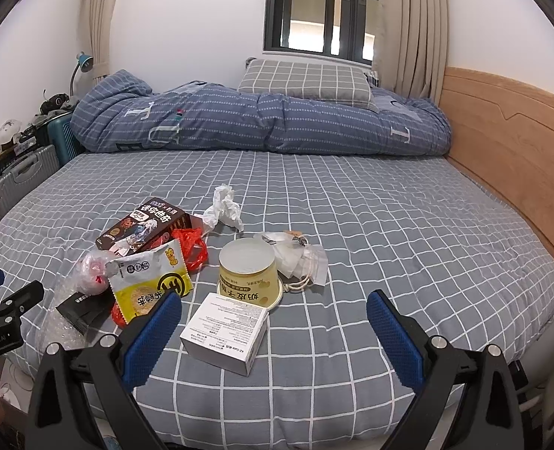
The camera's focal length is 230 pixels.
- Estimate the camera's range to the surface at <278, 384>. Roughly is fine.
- 19 centimeters
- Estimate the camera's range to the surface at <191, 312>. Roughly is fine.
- 26 centimeters
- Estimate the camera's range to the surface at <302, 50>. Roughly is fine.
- 104 centimeters
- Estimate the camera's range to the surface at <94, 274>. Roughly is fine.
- 22 centimeters
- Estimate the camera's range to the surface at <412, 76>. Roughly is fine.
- 97 centimeters
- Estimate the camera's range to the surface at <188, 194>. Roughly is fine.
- 53 centimeters
